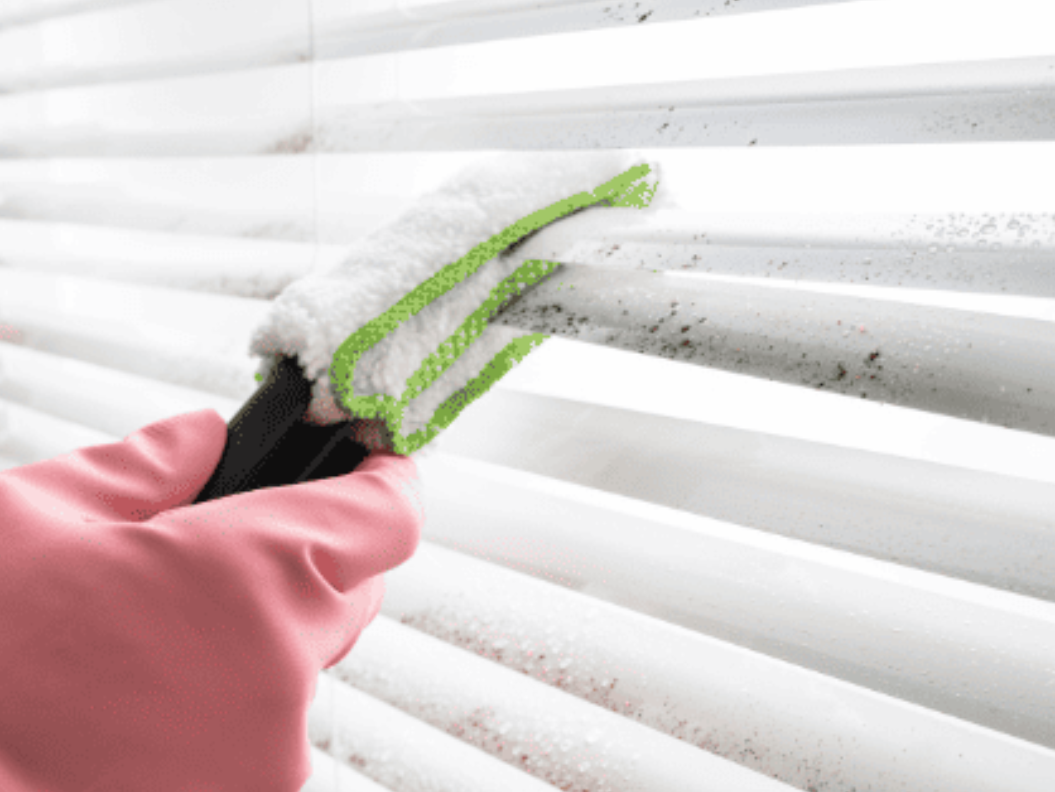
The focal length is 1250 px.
Give me the range from the camera to the green trim on cleaning pad at (475, 321). No need to be exact. Write numbers in words.
twenty-six centimetres

What distance is the cleaning tool at (410, 319) from the camera at? No need to be exact. Write numbers in words.
twenty-four centimetres

